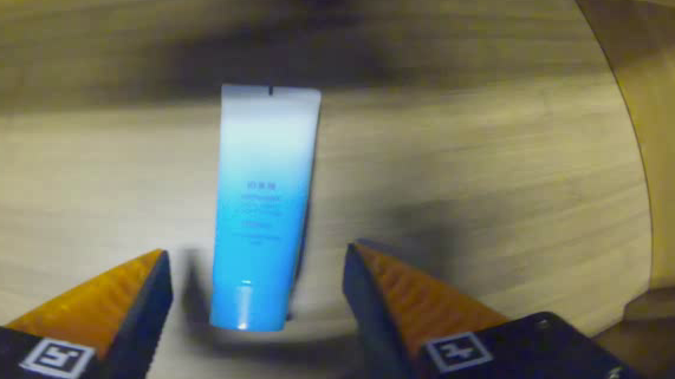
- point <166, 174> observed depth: 16.5 centimetres.
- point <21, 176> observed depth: 15.3 centimetres.
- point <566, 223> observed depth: 18.2 centimetres.
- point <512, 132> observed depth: 18.9 centimetres.
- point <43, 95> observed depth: 16.2 centimetres.
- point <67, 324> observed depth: 8.5 centimetres.
